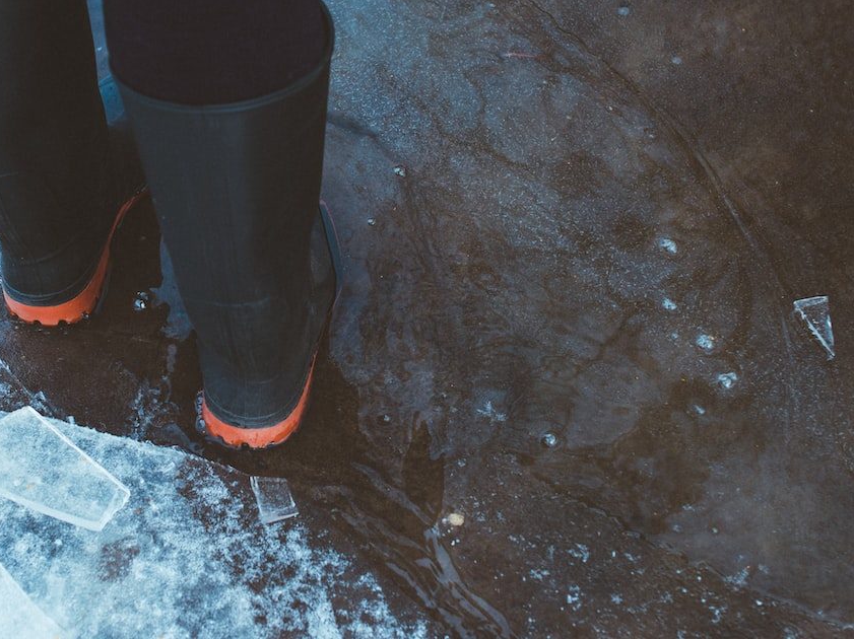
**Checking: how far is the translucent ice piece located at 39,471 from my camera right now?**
131 cm.

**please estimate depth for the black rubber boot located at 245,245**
110 cm.

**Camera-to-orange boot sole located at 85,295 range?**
142 cm.

